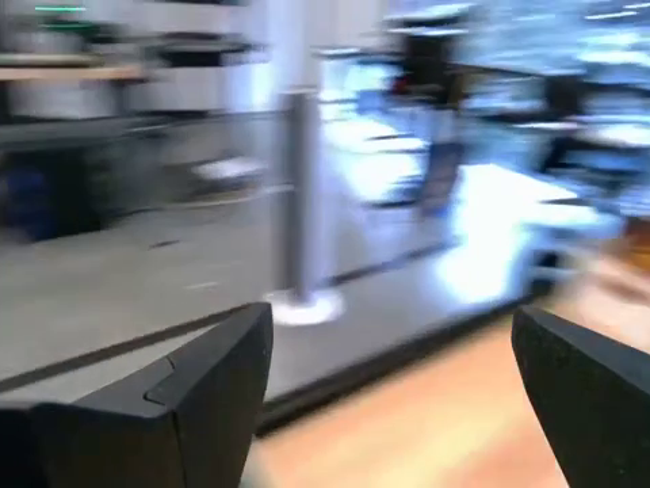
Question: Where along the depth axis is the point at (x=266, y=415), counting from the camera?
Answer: approximately 0.35 meters

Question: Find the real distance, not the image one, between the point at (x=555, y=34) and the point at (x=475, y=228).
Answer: approximately 1.64 meters

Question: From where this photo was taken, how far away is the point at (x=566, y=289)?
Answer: approximately 0.53 meters

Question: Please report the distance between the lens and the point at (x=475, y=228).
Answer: approximately 2.82 meters

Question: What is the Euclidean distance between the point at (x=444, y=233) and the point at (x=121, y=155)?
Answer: approximately 2.06 meters

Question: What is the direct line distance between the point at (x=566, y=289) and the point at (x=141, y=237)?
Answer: approximately 2.36 meters

